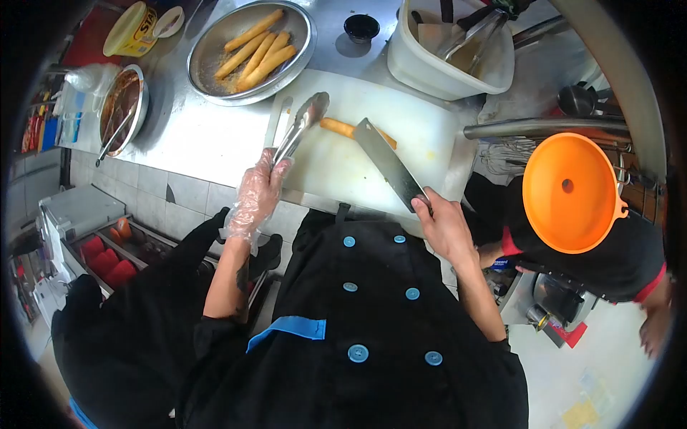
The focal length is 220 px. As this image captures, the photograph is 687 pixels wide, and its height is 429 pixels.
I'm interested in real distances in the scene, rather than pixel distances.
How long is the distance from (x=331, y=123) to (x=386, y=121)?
115mm

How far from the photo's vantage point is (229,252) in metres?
0.337

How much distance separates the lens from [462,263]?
29.4 cm

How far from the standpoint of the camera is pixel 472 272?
292 mm

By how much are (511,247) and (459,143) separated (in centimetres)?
31.9

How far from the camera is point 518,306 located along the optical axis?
3.228 feet

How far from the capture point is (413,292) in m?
0.280

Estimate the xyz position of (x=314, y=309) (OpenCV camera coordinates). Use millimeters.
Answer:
(-33, 94, 235)

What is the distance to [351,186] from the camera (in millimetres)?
444

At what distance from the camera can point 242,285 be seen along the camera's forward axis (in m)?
0.352

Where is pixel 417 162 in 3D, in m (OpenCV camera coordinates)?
(0.155, -0.133, 0.438)

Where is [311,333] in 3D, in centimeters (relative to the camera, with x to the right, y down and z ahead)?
(-3.3, 10.8, 20.0)

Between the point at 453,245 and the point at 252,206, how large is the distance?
1.043 feet

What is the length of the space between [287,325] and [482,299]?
0.300 m

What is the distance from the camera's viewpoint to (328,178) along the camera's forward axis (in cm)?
43.4

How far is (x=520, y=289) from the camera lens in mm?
968

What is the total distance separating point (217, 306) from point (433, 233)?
1.231ft
